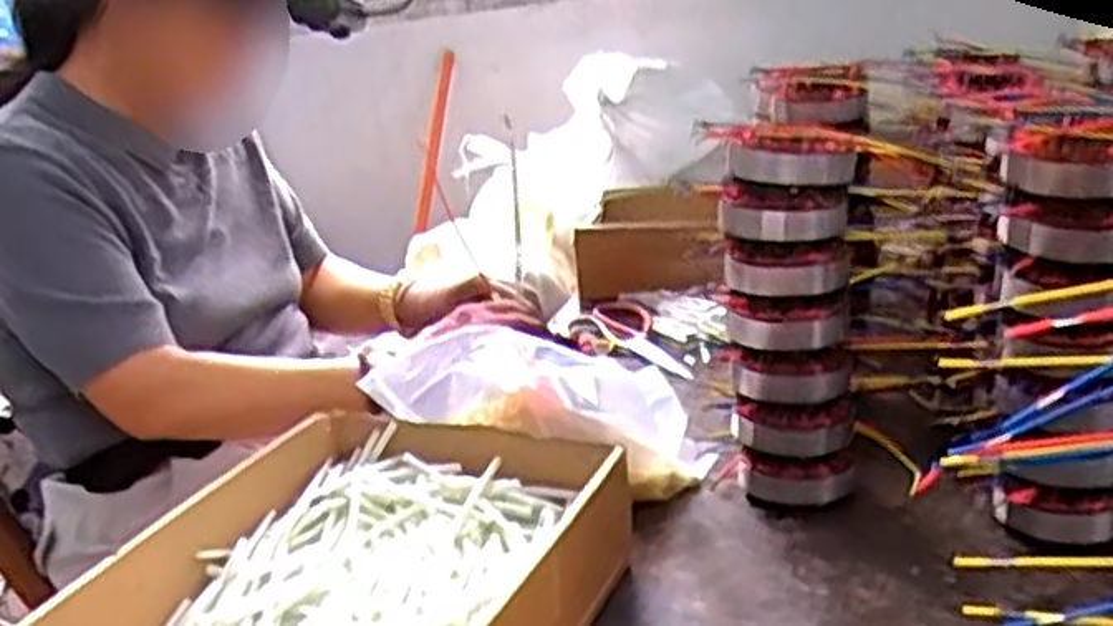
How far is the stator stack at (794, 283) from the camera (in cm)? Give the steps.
Edges: (796, 66), (780, 506)
True span ~ 31.8 cm
Span in pixels = sqrt((796 - 780)**2 + (506 - 66)**2) = 440 px
Focal length ~ 1100 px
Distance from the camera = focal length * true span / span in pixels = 1100 * 31.8 / 440 = 79.5 cm
